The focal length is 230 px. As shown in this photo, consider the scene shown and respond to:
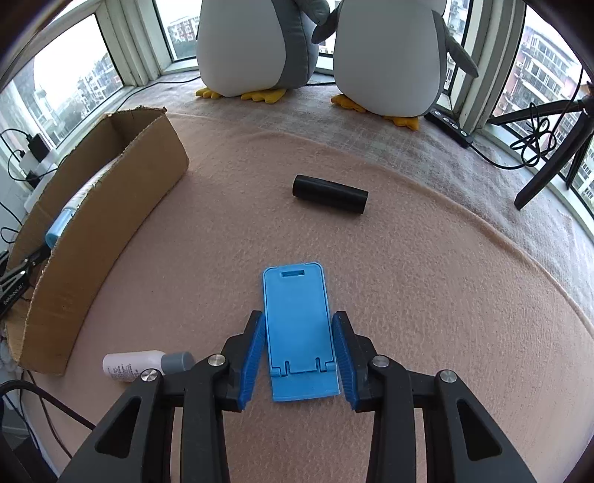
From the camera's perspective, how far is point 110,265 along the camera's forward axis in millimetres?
145

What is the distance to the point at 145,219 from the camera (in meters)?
0.165

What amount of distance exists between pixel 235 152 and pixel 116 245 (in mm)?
135

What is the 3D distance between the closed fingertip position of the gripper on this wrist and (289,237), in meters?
0.055

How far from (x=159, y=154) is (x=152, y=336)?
0.451 feet

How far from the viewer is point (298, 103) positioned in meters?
0.231

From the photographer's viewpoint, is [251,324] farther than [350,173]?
No

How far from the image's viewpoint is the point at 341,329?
9.9cm

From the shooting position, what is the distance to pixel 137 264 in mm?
150

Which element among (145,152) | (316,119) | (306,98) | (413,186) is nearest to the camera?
(145,152)

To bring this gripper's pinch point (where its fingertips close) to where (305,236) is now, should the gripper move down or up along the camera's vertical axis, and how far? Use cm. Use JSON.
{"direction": "up", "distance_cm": 5.1}

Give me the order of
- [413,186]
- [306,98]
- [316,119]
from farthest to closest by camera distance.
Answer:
1. [306,98]
2. [316,119]
3. [413,186]

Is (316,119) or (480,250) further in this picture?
(316,119)

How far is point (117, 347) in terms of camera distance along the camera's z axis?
12.3 centimetres

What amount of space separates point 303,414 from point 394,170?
195mm

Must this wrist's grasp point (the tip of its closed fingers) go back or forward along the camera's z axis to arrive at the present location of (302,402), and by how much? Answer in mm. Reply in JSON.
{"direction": "back", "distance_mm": 20}

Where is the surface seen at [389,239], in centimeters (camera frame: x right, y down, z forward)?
(6.2, -1.2, 14.7)

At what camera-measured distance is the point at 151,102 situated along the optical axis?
0.298m

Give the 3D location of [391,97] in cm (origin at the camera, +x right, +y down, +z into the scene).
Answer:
(9.5, -16.3, 17.6)

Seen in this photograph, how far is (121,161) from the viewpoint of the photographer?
0.113m

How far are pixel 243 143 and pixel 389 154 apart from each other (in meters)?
0.139

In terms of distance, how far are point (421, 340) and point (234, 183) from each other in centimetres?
17.8

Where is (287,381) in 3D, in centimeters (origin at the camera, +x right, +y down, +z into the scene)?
(-0.6, 6.6, 11.0)

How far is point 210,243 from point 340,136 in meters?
0.155

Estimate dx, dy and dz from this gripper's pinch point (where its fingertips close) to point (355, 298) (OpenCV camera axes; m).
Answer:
(0.033, -0.013, 0.003)

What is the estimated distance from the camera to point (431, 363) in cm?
11.1
